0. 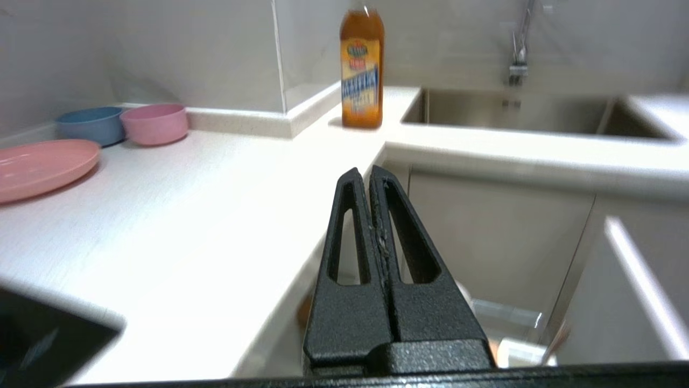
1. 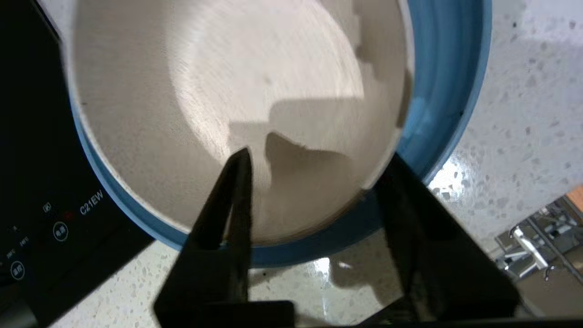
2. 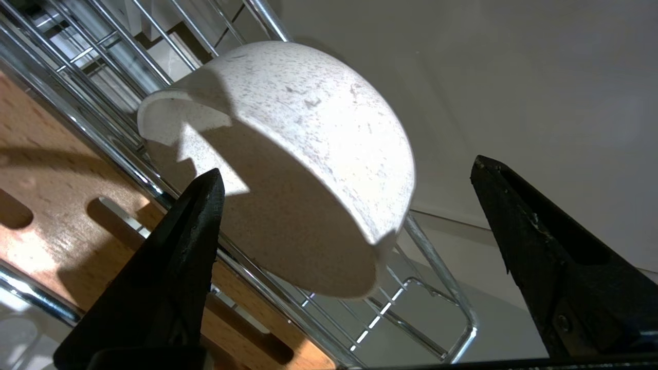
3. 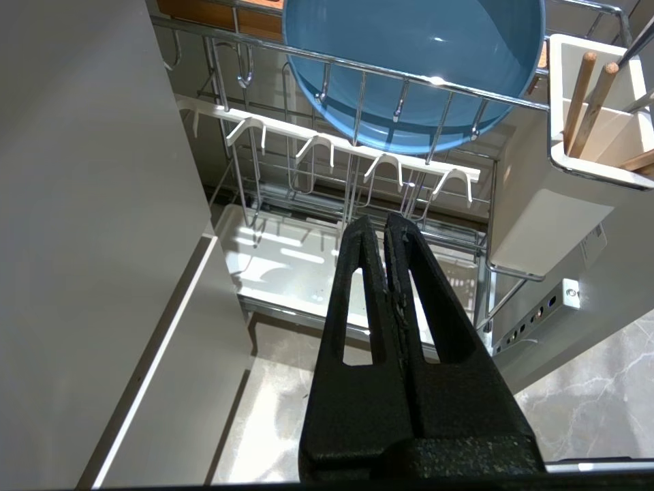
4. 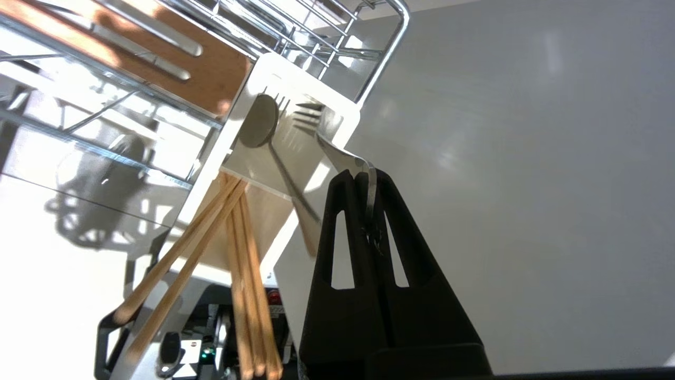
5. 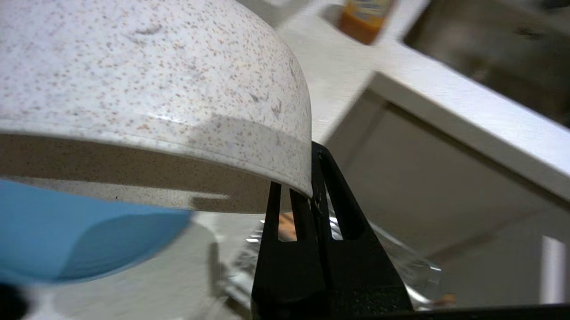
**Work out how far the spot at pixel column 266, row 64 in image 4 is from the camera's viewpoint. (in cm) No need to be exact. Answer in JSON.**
{"estimate_cm": 23}

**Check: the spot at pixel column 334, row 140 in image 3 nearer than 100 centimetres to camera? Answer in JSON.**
{"estimate": true}

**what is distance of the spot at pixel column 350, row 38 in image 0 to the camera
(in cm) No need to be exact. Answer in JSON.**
{"estimate_cm": 62}

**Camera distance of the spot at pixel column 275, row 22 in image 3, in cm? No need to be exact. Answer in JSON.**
{"estimate_cm": 41}

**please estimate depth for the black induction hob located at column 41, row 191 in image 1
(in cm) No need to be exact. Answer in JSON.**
{"estimate_cm": 22}

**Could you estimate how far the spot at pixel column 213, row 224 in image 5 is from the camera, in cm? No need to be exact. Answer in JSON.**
{"estimate_cm": 30}

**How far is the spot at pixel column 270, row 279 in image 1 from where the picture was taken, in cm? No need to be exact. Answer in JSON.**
{"estimate_cm": 17}

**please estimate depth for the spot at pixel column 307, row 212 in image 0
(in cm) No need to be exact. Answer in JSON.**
{"estimate_cm": 44}

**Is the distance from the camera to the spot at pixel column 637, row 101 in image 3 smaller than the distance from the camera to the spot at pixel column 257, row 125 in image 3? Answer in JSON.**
{"estimate": true}

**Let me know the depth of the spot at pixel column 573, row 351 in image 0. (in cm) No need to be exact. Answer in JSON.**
{"estimate_cm": 56}

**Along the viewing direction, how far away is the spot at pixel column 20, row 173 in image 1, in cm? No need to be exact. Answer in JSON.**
{"estimate_cm": 23}

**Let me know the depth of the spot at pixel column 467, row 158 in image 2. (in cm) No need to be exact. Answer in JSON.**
{"estimate_cm": 27}

